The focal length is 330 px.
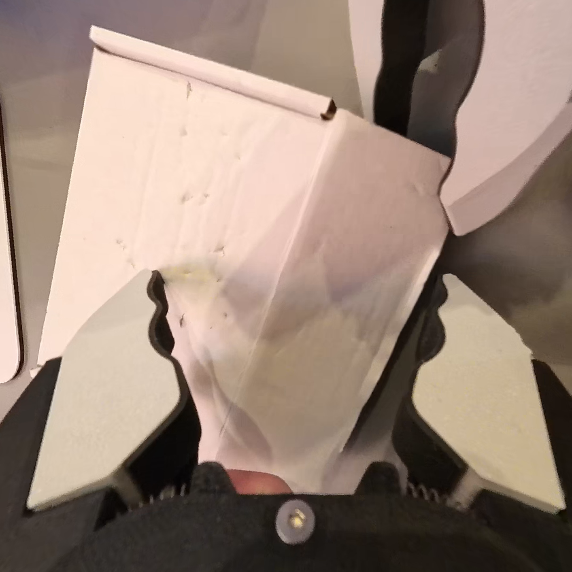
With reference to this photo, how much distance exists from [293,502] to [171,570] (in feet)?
0.061

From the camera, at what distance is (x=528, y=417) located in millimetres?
65

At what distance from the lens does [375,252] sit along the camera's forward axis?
114 millimetres

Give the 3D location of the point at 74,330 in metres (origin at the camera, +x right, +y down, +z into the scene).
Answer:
(-0.094, 0.020, 0.149)

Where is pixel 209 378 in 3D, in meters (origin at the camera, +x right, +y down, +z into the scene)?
(-0.030, 0.037, 0.130)

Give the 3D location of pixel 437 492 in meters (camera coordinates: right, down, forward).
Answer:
(0.031, 0.042, 0.064)

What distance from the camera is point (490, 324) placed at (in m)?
0.091

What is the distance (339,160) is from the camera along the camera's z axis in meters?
0.103

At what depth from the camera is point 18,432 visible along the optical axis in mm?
67

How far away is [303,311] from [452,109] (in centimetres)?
10.6

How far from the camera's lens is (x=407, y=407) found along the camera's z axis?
6.9cm

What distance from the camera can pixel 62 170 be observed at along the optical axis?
21.9 cm

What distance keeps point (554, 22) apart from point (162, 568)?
0.353 ft

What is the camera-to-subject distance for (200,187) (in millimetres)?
121

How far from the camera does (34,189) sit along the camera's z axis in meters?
0.231

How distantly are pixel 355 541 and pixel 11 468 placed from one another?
6.2 cm
